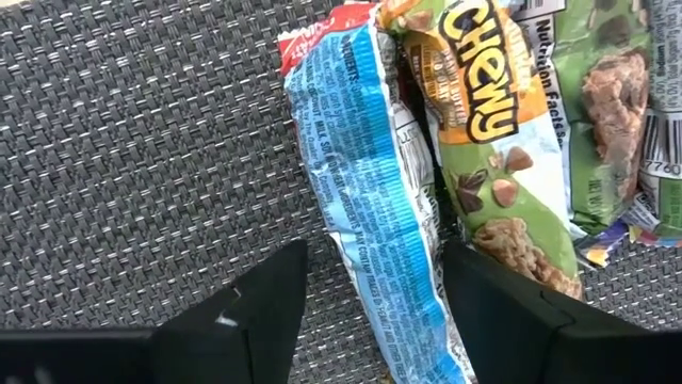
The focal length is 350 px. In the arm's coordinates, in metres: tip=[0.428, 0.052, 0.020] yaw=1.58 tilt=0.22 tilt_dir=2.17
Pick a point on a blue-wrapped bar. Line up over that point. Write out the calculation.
Blue-wrapped bar: at (367, 182)
Going straight down, the gripper lands at: (375, 255)
Gap right in the picture ≈ -0.007 m
Gap up in the picture ≈ 0.026 m
Picture right, in the arm's axes = (cos(yaw), sin(yaw)) = (cos(1.58), sin(1.58)) = (-0.009, 1.000)
Picture up, in the arm's axes = (-sin(yaw), cos(yaw)) = (-1.000, -0.009)
Move = gap right × picture right + gap up × picture up = -0.007 × (-0.009, 1.000) + 0.026 × (-1.000, -0.009) = (-0.026, -0.007) m
New position = tip + move = (0.428, 0.052) + (-0.026, -0.007) = (0.402, 0.045) m
Distance to move = √((-0.026)² + (-0.007)²) = 0.027 m
Lined up to begin with (within 0.02 m)? 0.027 ≥ 0.02, so no
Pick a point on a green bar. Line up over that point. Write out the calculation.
Green bar: at (501, 160)
Going straight down, the gripper lands at: (375, 255)
Gap right in the picture ≈ 0.026 m
Gap up in the picture ≈ 0.032 m
Picture right, in the arm's axes = (cos(yaw), sin(yaw)) = (cos(1.58), sin(1.58)) = (-0.009, 1.000)
Picture up, in the arm's axes = (-sin(yaw), cos(yaw)) = (-1.000, -0.009)
Move = gap right × picture right + gap up × picture up = 0.026 × (-0.009, 1.000) + 0.032 × (-1.000, -0.009) = (-0.032, 0.026) m
New position = tip + move = (0.428, 0.052) + (-0.032, 0.026) = (0.396, 0.078) m
Distance to move = √((-0.032)² + 0.026²) = 0.041 m
Lined up to begin with (within 0.02 m)? 0.041 ≥ 0.02, so no
